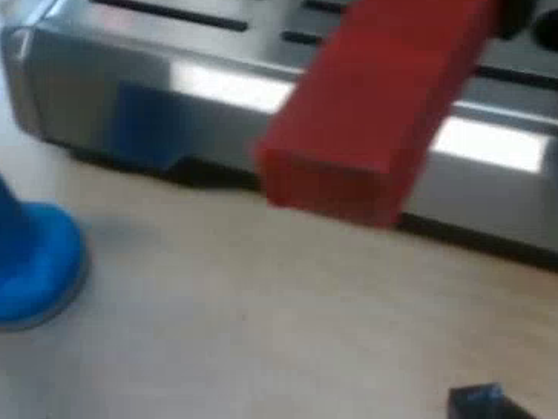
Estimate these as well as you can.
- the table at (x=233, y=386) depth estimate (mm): 298
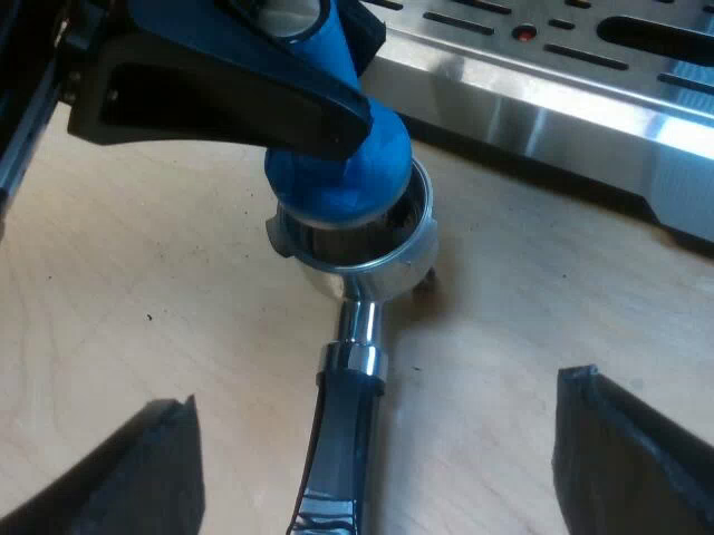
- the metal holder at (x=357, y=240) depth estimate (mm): 242
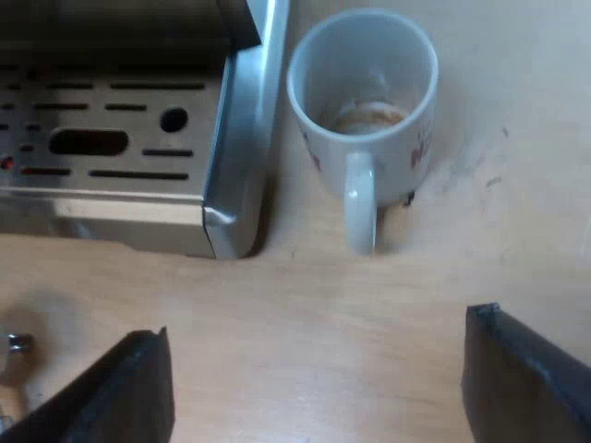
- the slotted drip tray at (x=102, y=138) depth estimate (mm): 373
